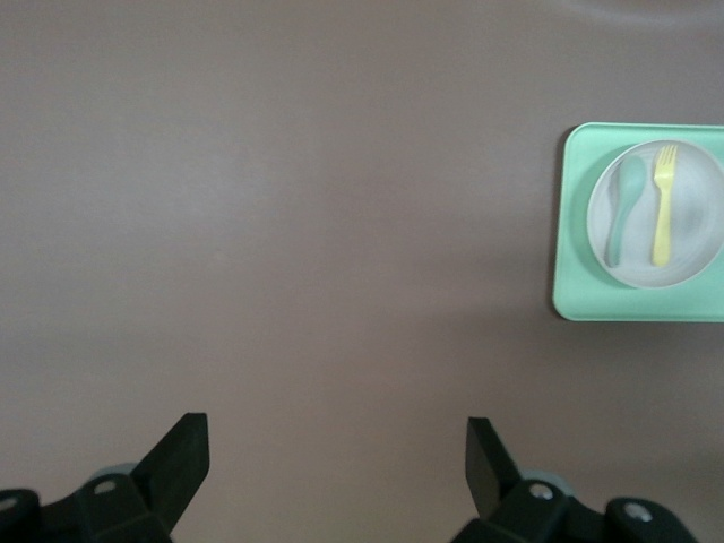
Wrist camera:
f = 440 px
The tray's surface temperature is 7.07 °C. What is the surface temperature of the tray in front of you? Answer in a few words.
7.07 °C
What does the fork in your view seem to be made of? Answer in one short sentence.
The fork seems to be made of plastic.
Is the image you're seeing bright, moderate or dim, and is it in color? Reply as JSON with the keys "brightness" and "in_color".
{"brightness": "dim", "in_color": true}
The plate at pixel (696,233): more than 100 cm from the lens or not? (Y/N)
N
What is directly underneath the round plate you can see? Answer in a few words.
A mint green tray
